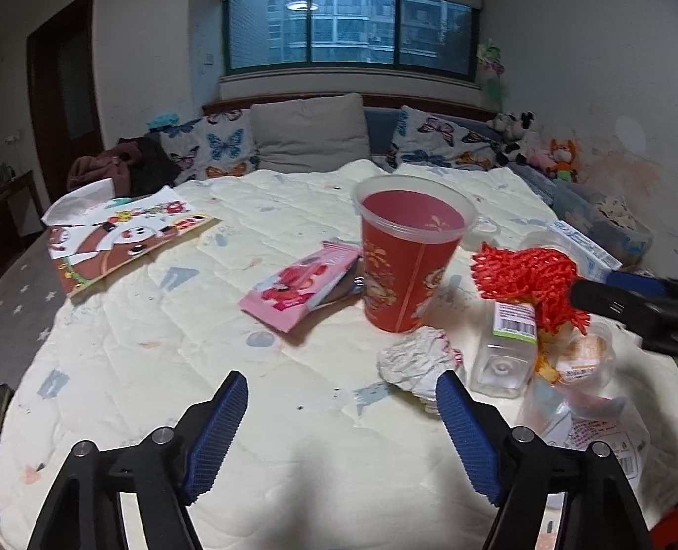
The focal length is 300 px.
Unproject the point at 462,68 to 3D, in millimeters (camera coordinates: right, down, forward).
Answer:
(1034, -1768, 1974)

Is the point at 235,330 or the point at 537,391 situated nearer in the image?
the point at 537,391

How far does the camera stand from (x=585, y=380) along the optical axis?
0.166m

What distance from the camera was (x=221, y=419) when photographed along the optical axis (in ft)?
0.277

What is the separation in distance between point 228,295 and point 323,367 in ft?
0.443

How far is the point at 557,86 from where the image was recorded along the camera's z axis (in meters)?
1.098

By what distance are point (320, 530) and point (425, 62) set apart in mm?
2749

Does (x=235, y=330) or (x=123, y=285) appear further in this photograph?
(x=123, y=285)

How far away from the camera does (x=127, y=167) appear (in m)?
1.291

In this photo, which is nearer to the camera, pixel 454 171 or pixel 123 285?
pixel 123 285

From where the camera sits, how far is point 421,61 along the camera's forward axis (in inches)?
77.59

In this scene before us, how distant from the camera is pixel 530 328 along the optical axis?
18.3cm

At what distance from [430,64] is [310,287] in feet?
8.468

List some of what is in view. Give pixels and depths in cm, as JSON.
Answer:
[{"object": "crumpled white tissue", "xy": [416, 363], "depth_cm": 17.7}]

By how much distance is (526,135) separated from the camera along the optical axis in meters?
1.334

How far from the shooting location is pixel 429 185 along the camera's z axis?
23.7 centimetres

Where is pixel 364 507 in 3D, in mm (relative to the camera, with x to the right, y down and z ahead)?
(15, 136, 139)

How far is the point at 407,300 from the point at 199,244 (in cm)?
29.3
